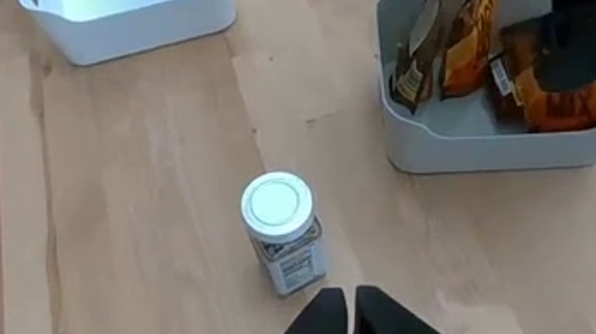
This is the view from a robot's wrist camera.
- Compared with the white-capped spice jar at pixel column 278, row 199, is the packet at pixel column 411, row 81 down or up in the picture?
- up
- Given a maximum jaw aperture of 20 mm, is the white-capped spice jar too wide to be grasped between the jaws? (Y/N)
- Y
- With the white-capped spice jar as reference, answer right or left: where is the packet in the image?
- right
